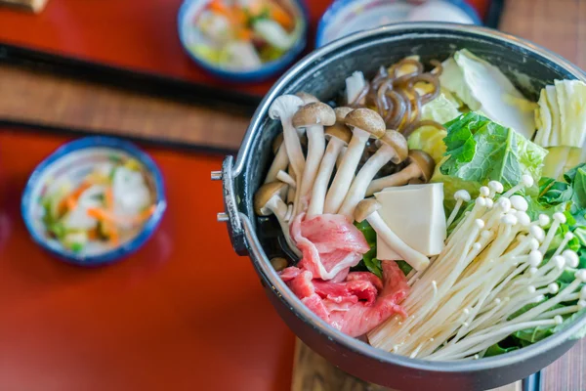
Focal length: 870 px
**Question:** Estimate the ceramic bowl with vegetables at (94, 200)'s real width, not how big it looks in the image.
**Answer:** 0.102 metres

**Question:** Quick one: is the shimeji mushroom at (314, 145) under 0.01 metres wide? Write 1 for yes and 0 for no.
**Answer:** 0

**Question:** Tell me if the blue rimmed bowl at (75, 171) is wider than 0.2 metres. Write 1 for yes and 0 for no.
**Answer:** 0

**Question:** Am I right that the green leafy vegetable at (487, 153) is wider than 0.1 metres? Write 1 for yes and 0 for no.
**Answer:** 0

